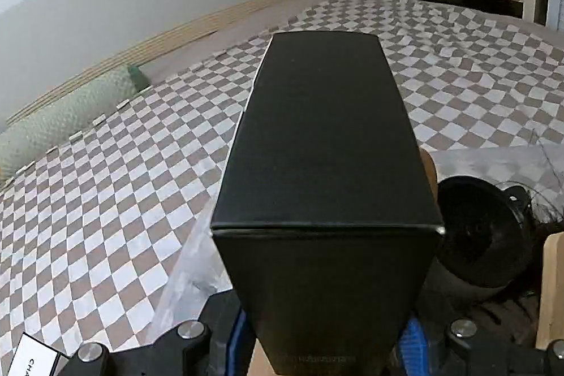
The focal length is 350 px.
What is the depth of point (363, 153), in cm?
7.2
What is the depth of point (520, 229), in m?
0.169
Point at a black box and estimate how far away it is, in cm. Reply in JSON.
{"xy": [328, 224], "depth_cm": 5.9}
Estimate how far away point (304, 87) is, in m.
0.093
